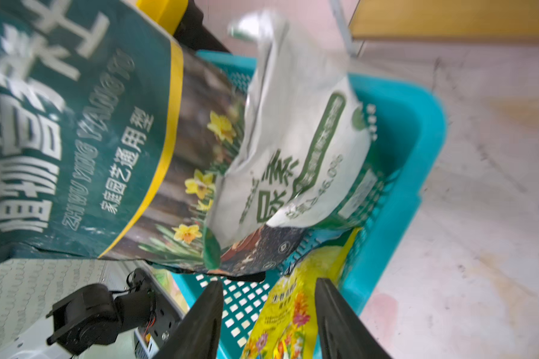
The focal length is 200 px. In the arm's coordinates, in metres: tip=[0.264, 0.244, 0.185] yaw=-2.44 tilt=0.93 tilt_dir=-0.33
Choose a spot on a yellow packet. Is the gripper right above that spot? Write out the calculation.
Yellow packet: pixel (284, 333)
Spot straight below the gripper: (324, 271)
Gap right in the picture: about -0.016 m
Gap up in the picture: about -0.032 m
Picture right, in the arm's axes = (cos(yaw), sin(yaw)) = (cos(-2.44), sin(-2.44)) = (-0.764, -0.645)
Picture up, in the arm's axes = (-sin(yaw), cos(yaw)) = (0.645, -0.764)
Move = gap right * picture right + gap up * picture up = -0.016 * (-0.764, -0.645) + (-0.032) * (0.645, -0.764) = (-0.008, 0.035) m
New position = tip + move = (0.264, 0.244) + (-0.008, 0.035) = (0.256, 0.279) m
Length of the move = sqrt((-0.008)^2 + 0.035^2) = 0.036 m
Lined up (within 0.02 m)? 0.036 >= 0.02, so no
